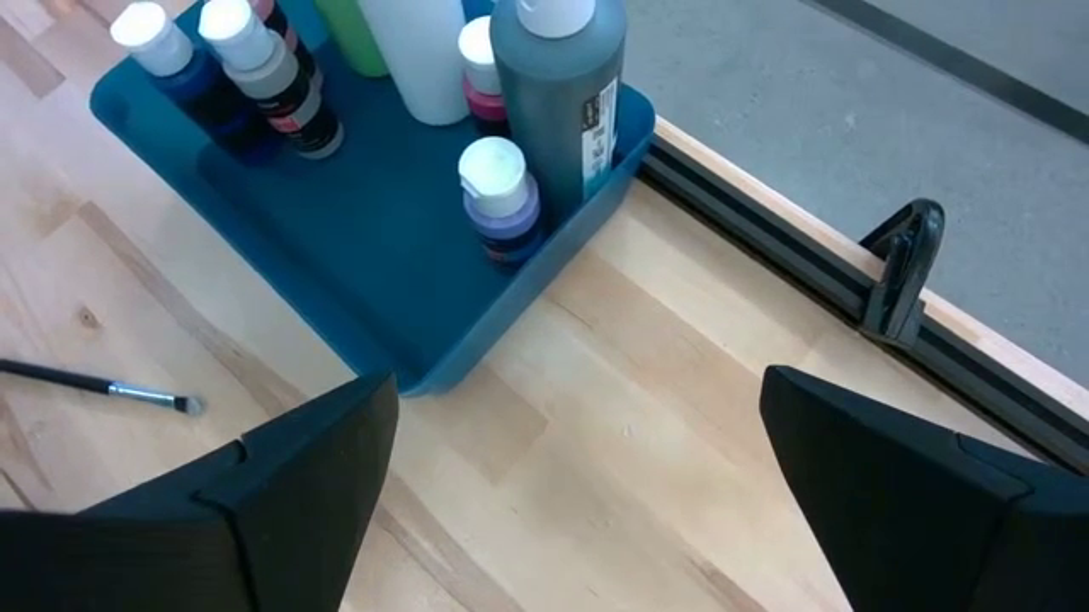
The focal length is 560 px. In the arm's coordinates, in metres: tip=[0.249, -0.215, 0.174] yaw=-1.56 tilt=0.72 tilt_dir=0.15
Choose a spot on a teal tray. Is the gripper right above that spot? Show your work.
Teal tray: at (392, 255)
Going straight down, the gripper lands at: (606, 462)
Offset right in the picture ≈ -0.120 m
Offset up in the picture ≈ 0.116 m
Picture right, in the arm's axes = (cos(yaw), sin(yaw)) = (cos(-1.56), sin(-1.56)) = (0.011, -1.000)
Picture up, in the arm's axes = (-sin(yaw), cos(yaw)) = (1.000, 0.011)
Move = offset right · picture right + offset up · picture up = -0.120 · (0.011, -1.000) + 0.116 · (1.000, 0.011) = (0.115, 0.121) m
New position = tip + move = (0.249, -0.215) + (0.115, 0.121) = (0.364, -0.094) m
Distance to move = √(0.115² + 0.121²) = 0.167 m
Lined up (within 0.02 m)? 0.167 ≥ 0.02, so no
